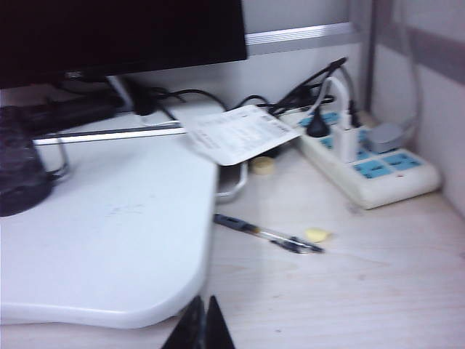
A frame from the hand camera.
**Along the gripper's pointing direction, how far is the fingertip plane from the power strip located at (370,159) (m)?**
0.313

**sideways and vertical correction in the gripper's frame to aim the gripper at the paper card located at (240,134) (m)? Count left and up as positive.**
(-0.006, -0.112)

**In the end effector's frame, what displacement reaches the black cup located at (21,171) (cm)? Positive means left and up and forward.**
(22.6, -10.2, 23.7)

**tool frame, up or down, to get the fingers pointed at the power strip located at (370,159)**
down

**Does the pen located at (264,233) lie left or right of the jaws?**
right

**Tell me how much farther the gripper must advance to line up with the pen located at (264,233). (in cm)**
21.9

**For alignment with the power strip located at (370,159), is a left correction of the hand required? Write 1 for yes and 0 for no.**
0

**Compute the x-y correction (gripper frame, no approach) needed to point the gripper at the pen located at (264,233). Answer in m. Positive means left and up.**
(-0.036, -0.170)

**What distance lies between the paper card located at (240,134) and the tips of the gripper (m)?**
0.376

